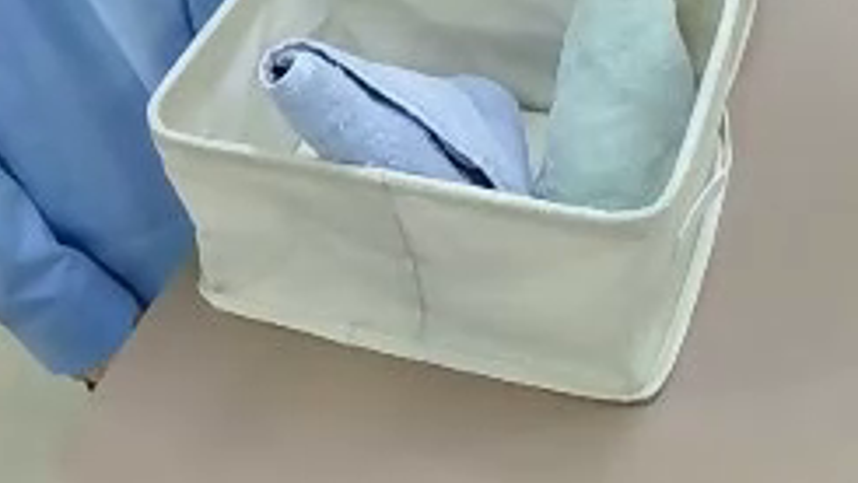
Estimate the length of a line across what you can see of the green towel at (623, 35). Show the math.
True size ≈ 6.1 cm
Endpoints: (574, 26), (684, 48)
Apparent size = sqrt((684 - 574)^2 + (48 - 26)^2) = 112 px
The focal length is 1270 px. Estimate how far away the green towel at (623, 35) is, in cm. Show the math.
Depth = focal length * true size / apparent size = 1270 * 6.1 / 112 = 69.2 cm
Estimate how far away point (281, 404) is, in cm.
68.6
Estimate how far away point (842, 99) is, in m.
0.807
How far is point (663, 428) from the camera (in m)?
0.645
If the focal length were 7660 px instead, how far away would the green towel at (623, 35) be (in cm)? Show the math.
Depth = focal length * true size / apparent size = 7660 * 6.1 / 112 = 417.2 cm
